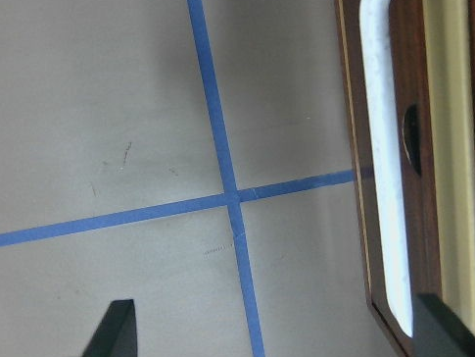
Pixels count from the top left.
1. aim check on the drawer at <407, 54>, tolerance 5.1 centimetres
nope
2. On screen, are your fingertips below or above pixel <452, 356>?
above
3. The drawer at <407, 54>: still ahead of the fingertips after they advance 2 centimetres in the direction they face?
yep
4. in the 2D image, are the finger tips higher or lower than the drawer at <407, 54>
lower
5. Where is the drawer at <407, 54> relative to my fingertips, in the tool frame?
right by 6.6 centimetres, up by 9.2 centimetres, forward by 5.9 centimetres
